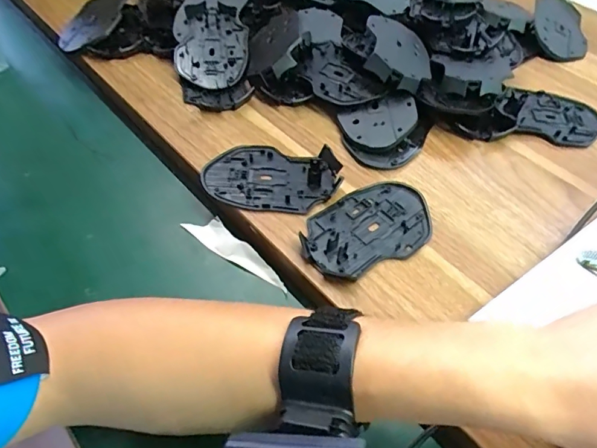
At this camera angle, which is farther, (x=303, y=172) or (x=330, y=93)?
(x=330, y=93)

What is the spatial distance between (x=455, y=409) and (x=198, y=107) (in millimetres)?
362

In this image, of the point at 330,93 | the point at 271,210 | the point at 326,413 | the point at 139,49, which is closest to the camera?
the point at 326,413

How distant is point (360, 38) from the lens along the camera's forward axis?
486 mm

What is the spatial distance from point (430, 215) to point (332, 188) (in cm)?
8.5

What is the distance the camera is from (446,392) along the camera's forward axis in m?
0.185

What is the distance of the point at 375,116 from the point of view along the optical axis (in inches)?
17.09

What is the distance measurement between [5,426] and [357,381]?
16.5cm

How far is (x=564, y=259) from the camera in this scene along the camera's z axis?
32.3 cm

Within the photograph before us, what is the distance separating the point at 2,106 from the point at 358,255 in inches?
16.51

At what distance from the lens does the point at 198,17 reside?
505 millimetres

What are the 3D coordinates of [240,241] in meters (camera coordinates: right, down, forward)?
(-0.047, 0.015, 0.369)

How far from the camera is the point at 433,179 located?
1.320ft

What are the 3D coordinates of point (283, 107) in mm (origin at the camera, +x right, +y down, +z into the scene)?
(-15, -117, 451)

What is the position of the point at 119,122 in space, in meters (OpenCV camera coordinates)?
(-0.173, -0.098, 0.441)

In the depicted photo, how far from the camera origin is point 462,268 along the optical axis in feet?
1.126

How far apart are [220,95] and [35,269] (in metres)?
0.231

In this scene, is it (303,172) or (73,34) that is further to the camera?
(73,34)

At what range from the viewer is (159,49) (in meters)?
0.483

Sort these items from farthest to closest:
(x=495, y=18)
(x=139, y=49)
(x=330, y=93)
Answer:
(x=495, y=18) → (x=139, y=49) → (x=330, y=93)

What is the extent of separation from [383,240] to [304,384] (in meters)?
0.173

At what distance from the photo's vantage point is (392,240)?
0.354 metres

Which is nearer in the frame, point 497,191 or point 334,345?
point 334,345
